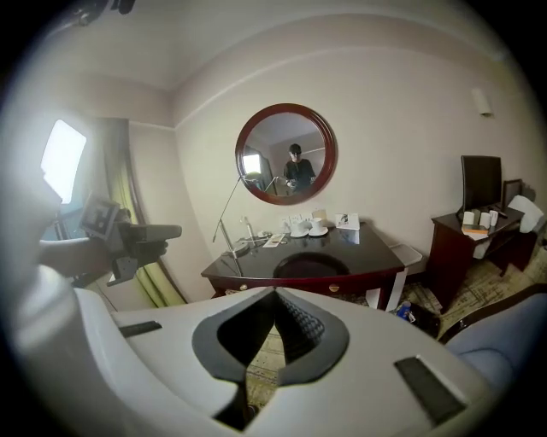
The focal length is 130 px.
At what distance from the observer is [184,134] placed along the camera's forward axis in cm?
114.1

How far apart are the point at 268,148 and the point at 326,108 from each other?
1.762 ft

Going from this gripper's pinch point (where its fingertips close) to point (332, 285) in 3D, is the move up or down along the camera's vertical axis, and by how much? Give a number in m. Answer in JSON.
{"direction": "down", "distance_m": 0.223}

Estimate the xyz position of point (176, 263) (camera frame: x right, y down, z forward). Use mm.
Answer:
(-983, 411, 1100)

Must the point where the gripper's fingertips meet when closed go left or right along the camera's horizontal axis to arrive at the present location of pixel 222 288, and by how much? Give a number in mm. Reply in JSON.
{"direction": "left", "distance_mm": 334}

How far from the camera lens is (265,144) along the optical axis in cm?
94.1

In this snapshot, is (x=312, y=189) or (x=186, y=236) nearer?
(x=312, y=189)

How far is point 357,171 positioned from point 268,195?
71.1cm

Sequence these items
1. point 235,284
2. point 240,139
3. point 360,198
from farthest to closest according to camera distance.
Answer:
point 240,139, point 360,198, point 235,284

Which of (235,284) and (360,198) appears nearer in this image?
(235,284)

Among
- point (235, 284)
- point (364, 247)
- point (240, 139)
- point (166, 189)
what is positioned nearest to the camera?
point (364, 247)

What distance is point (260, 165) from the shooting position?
3.306 feet

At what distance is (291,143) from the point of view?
88.0 cm

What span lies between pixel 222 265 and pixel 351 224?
936 mm

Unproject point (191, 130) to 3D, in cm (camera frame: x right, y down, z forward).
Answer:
(-91.0, -102.9, 110.0)

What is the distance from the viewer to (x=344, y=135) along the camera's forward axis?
2.449 ft

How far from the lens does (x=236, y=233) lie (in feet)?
4.269

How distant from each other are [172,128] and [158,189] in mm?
833

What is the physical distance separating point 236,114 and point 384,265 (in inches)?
58.28

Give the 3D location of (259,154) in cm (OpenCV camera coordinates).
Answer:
(-11.4, -56.0, 98.3)

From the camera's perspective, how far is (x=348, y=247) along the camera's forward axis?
25.38 inches

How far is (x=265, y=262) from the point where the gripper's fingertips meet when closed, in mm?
664

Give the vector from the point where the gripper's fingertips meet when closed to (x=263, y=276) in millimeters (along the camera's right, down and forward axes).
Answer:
(-42, 218, 520)

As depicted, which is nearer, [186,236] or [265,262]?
[265,262]

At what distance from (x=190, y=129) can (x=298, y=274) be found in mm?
1736

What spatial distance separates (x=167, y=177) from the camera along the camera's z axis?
3.642ft

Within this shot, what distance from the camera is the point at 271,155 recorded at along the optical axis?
956 mm
